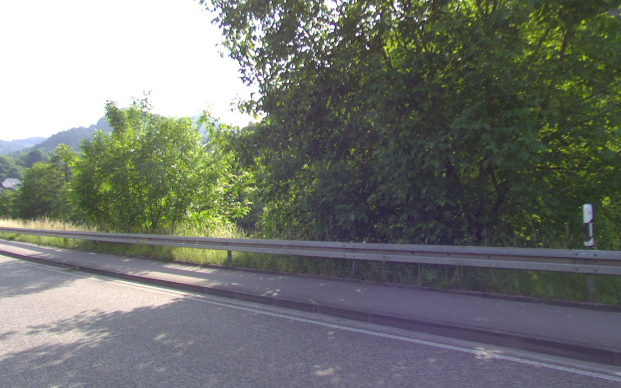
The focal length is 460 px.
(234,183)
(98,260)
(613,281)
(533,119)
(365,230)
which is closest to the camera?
(613,281)

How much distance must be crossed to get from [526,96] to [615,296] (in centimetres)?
323

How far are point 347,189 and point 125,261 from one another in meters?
8.23

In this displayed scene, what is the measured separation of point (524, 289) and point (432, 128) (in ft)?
10.7

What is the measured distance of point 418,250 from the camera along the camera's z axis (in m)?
7.70

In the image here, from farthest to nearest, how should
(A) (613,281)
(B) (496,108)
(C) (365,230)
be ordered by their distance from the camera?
1. (C) (365,230)
2. (B) (496,108)
3. (A) (613,281)

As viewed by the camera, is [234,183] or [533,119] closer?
[533,119]

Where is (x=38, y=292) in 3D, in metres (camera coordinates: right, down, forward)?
(-5.76, 2.04, 9.80)

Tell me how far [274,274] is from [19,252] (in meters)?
15.2

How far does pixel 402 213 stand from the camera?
9.51 m

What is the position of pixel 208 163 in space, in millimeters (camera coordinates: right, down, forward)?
(-4103, -1206, 18749)

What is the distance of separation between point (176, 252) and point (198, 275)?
2687 millimetres

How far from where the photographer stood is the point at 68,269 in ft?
46.3

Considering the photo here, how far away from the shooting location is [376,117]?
959 cm

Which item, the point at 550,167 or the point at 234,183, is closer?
the point at 550,167

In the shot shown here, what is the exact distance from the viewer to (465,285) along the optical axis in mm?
7203

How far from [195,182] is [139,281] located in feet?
19.5

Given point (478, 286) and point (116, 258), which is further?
point (116, 258)

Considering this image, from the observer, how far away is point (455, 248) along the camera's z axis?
23.8 feet

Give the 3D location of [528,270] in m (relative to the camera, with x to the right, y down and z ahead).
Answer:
(3.37, 1.15, 7.02)

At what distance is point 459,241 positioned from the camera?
8.44 meters

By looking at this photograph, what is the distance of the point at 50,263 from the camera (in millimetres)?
15561

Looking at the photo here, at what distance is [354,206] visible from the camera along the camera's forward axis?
927 cm
